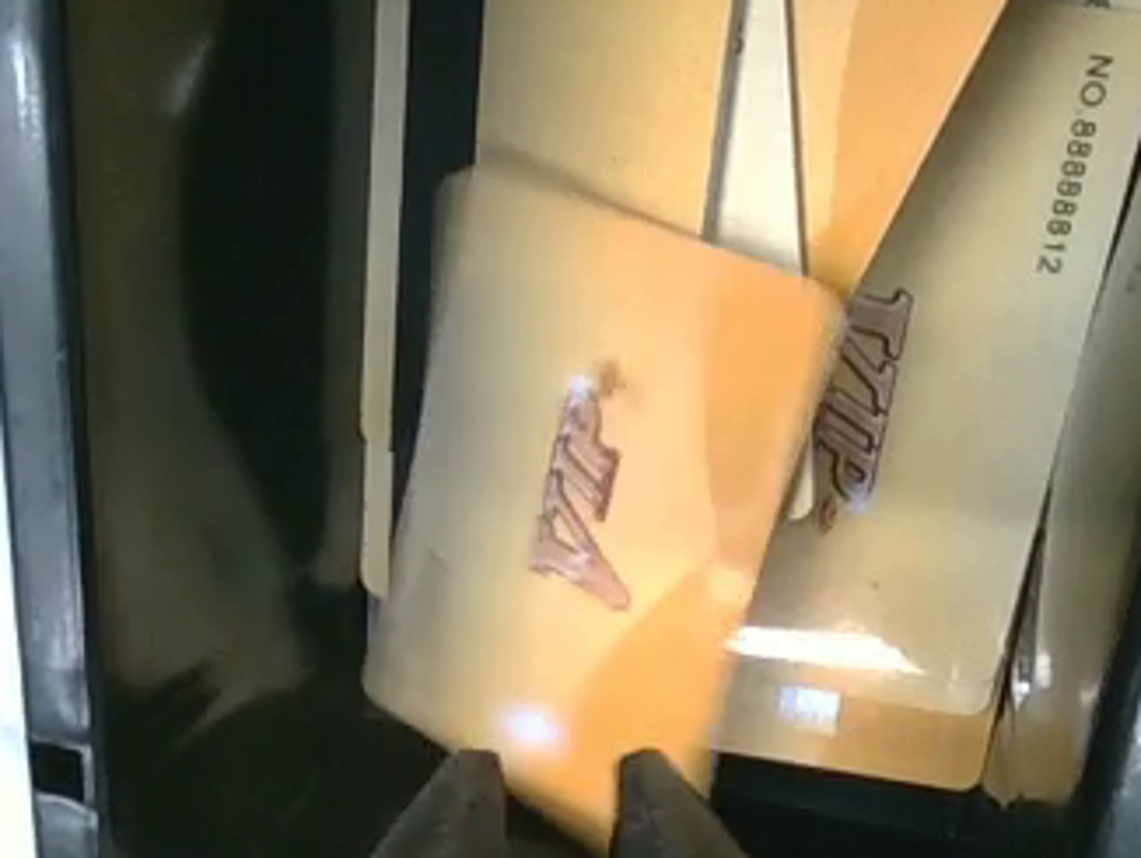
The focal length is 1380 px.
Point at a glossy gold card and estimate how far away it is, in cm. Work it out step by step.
Location: (596, 474)
Endpoints: (413, 466), (759, 567)
Size in the image = √((759 − 413)² + (567 − 466)²) = 360 px
Actual size ≈ 5.1 cm
Depth = focal length × actual size ÷ size in the image = 1380 × 5.1 ÷ 360 = 19.5 cm
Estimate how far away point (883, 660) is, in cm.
19.0
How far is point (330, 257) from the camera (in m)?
0.18
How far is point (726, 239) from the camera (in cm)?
16.4
